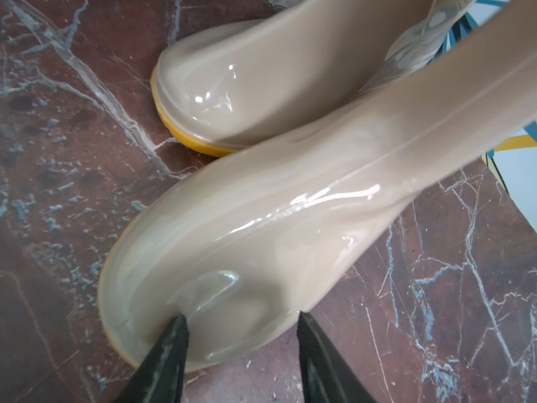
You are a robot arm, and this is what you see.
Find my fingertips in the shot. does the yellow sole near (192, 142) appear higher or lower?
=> higher
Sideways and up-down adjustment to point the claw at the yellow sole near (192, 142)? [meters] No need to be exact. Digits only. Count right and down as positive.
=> (-0.03, -0.05)
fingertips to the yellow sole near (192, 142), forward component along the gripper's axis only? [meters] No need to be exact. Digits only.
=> 0.07
